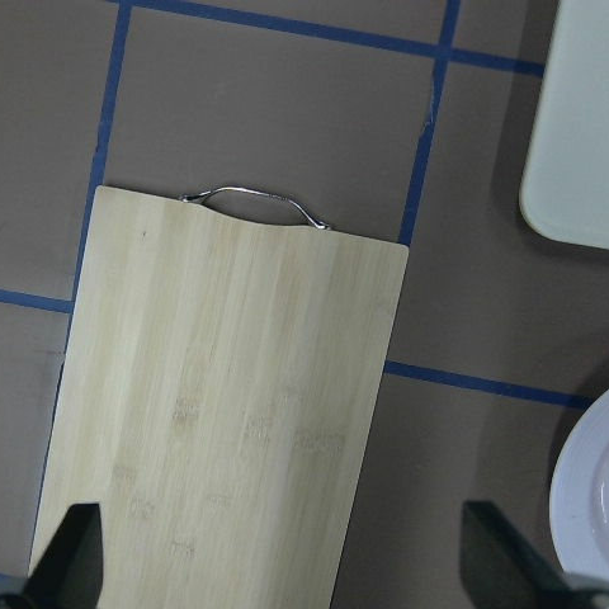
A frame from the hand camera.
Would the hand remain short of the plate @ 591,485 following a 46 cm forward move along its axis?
no

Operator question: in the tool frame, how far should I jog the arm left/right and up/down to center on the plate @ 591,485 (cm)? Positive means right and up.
[25.7, -10.5]

